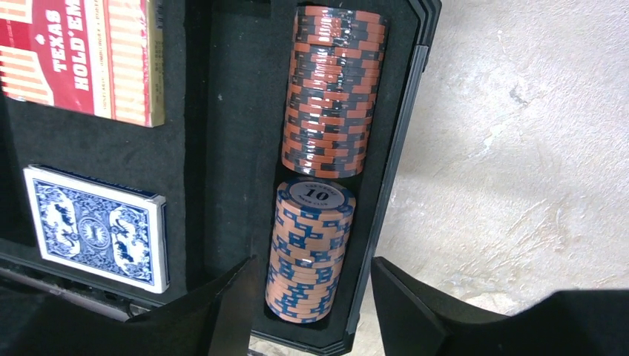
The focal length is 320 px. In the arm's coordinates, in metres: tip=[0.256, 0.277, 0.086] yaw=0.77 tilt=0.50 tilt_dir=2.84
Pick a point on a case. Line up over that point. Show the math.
Case: at (202, 159)
Spot straight below the gripper: (319, 252)
Gap right in the image: about -0.077 m
Gap up in the image: about 0.034 m
Image right, in the arm's axes = (cos(yaw), sin(yaw)) = (cos(0.77), sin(0.77)) = (0.718, 0.696)
Image up, in the arm's axes = (-sin(yaw), cos(yaw)) = (-0.696, 0.718)
Move = gap right * image right + gap up * image up = -0.077 * (0.718, 0.696) + 0.034 * (-0.696, 0.718) = (-0.079, -0.029) m
New position = tip + move = (0.256, 0.277) + (-0.079, -0.029) = (0.177, 0.248) m
Distance to move = sqrt((-0.079)^2 + (-0.029)^2) = 0.084 m
Already lined up (within 0.02 m)? 0.084 >= 0.02, so no
